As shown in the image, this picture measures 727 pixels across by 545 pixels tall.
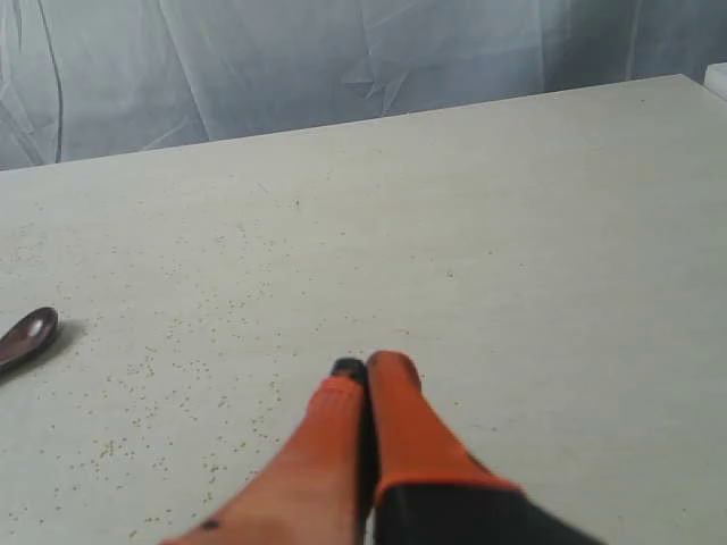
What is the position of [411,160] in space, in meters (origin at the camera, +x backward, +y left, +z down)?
(-0.568, -0.051, -0.090)

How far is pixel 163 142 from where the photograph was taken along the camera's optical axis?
2.637ft

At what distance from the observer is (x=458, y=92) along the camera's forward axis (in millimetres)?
761

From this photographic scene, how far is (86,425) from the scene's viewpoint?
34.5cm

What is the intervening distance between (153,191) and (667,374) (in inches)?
19.45

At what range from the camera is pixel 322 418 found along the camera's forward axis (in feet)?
0.299

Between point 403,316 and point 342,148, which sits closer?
point 403,316

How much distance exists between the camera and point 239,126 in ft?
2.583

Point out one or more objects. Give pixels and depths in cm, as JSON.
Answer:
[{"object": "table", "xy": [510, 228], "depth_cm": 44.8}]

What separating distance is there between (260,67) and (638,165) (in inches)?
18.78

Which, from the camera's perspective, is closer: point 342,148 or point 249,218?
point 249,218

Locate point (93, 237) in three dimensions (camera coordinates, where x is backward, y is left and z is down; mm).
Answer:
(-528, 251, -10)

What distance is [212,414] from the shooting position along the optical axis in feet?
1.108

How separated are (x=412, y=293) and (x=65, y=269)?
30.8 centimetres

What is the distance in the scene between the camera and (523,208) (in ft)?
1.542

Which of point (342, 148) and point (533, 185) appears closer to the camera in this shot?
point (533, 185)

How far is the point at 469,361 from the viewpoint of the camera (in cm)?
34.3

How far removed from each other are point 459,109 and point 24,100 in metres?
0.590
